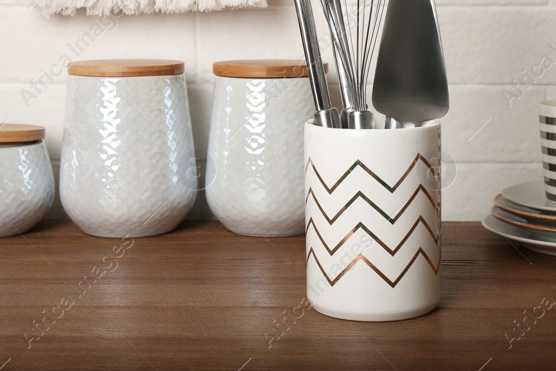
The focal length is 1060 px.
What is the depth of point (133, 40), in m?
1.17
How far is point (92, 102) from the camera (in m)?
1.06
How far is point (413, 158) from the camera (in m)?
0.84
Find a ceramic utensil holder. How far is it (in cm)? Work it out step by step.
Location: (374, 222)
Edges: (372, 130), (374, 320)
Size in pixels = √((374 - 372)² + (320 - 130)²) = 190 px
Actual size ≈ 15.1 cm
Depth = focal length · actual size / size in pixels = 1060 · 15.1 / 190 = 84.2 cm
